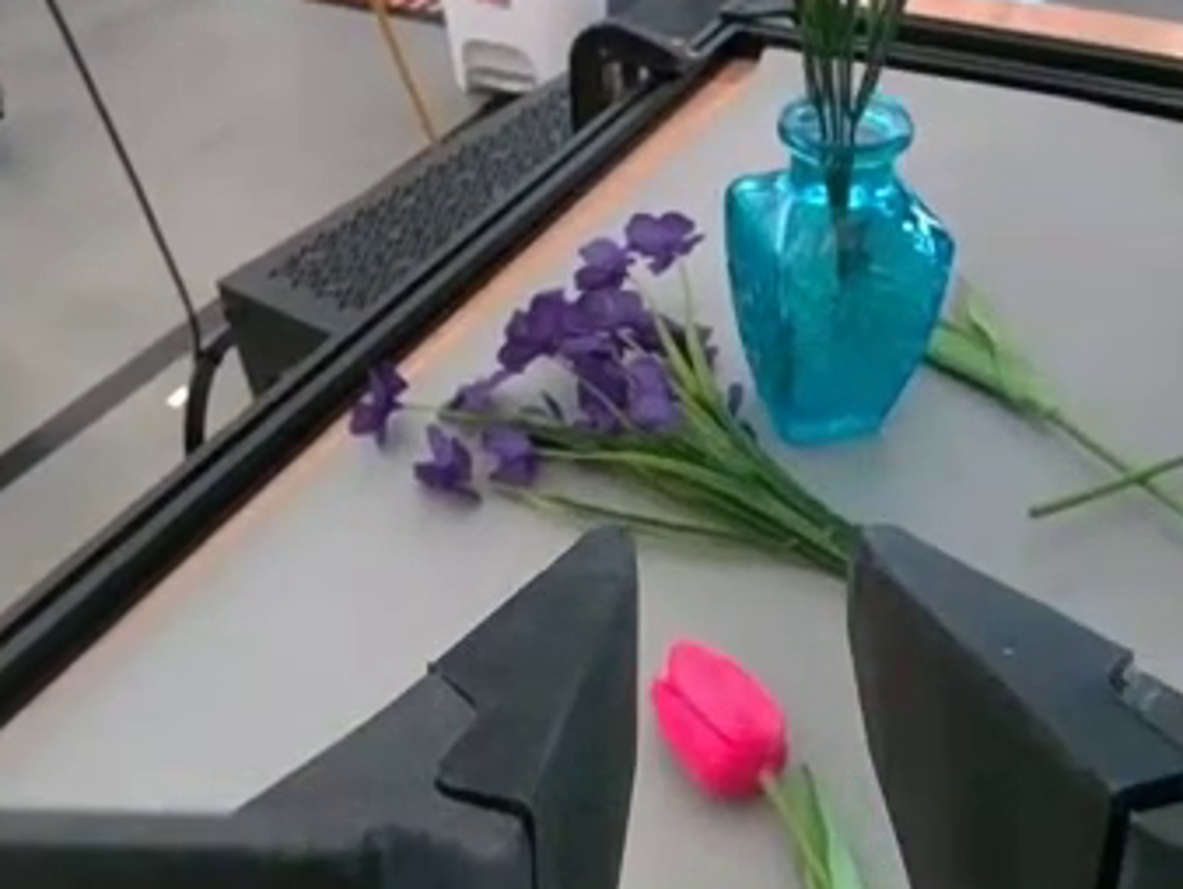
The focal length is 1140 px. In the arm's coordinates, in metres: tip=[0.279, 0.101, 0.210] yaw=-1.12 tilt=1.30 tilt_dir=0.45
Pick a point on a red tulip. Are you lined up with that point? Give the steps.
Red tulip: at (715, 712)
Going straight down, the gripper lands: below the picture
Offset right in the picture: about 0.009 m
Offset up in the picture: about 0.131 m
Picture right, in the arm's axes = (cos(yaw), sin(yaw)) = (cos(-1.12), sin(-1.12)) = (0.436, -0.900)
Picture up, in the arm's axes = (-sin(yaw), cos(yaw)) = (0.900, 0.436)
Move = offset right * picture right + offset up * picture up = 0.009 * (0.436, -0.900) + 0.131 * (0.900, 0.436) = (0.122, 0.049) m
Target = tip + move = (0.279, 0.101) + (0.122, 0.049) = (0.401, 0.150) m
Distance to move = sqrt(0.122^2 + 0.049^2) = 0.131 m
Lined up (within 0.02 m)? 0.131 >= 0.02, so no
